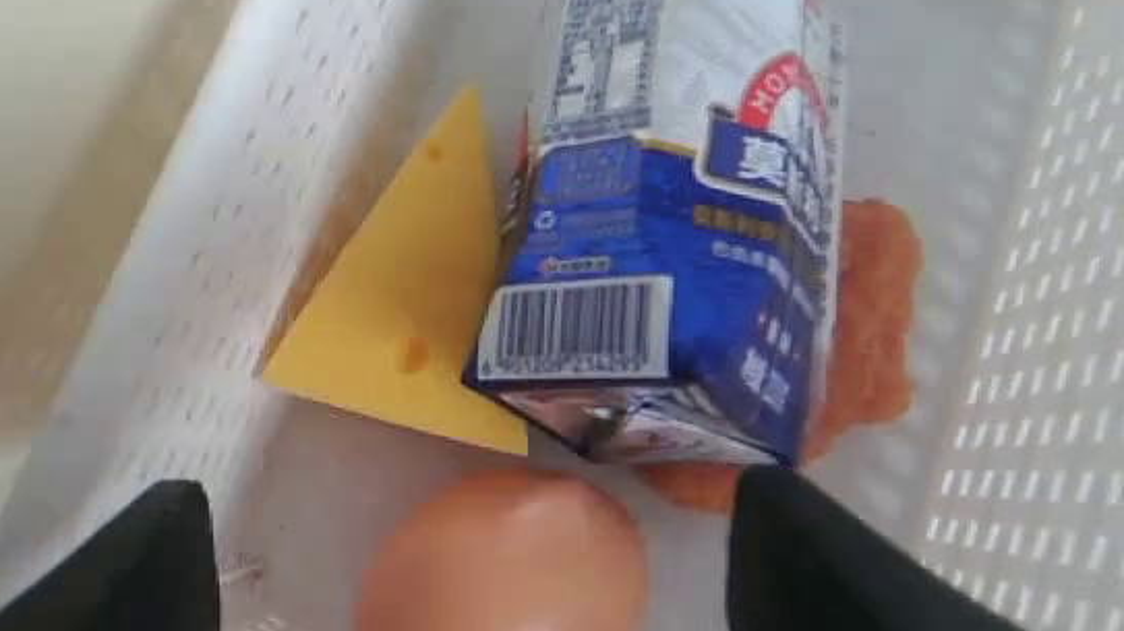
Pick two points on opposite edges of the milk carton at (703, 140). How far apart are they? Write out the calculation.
Physical size ≈ 5.5 cm
Edges: (531, 114), (836, 161)
Size in the image = √((836 − 531)² + (161 − 114)²) = 309 px
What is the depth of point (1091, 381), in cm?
16.8
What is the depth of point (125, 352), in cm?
13.8
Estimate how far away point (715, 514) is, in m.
0.21
